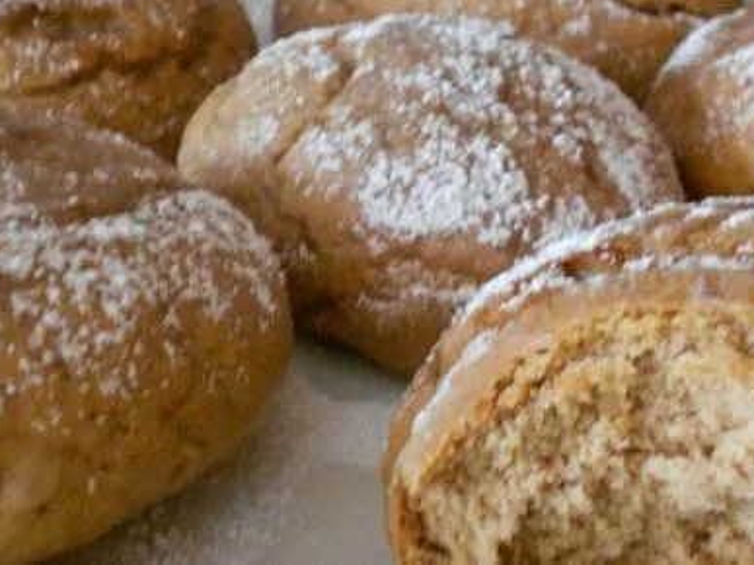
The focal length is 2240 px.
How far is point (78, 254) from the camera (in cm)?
28.9
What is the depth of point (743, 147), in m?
0.361
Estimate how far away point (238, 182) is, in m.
0.340
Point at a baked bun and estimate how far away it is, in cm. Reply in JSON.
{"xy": [415, 168], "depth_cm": 33.1}
